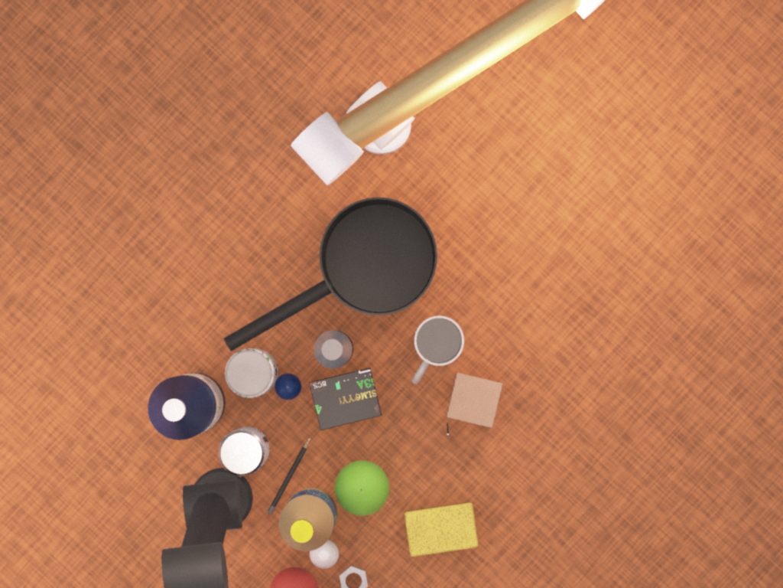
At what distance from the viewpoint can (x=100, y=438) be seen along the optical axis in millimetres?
3337

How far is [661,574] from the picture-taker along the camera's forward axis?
10.913ft

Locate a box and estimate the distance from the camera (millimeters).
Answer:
(345,399), 3308 millimeters

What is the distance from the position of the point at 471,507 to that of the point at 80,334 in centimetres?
63.2

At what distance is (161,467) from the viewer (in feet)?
10.943

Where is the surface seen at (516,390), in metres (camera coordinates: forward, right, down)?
(3.333, 0.185, 0.142)

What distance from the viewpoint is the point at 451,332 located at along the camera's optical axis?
10.928 feet

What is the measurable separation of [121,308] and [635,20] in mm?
873

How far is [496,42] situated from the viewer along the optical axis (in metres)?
3.063

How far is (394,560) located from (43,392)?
22.65 inches

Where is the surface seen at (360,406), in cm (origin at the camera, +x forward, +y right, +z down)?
(330.7, -4.5, 16.4)

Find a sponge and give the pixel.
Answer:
(441, 529)

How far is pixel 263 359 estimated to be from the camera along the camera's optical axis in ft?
10.549

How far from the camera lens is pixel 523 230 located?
10.946ft

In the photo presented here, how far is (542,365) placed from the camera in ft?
10.935

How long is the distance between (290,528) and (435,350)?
0.388 metres
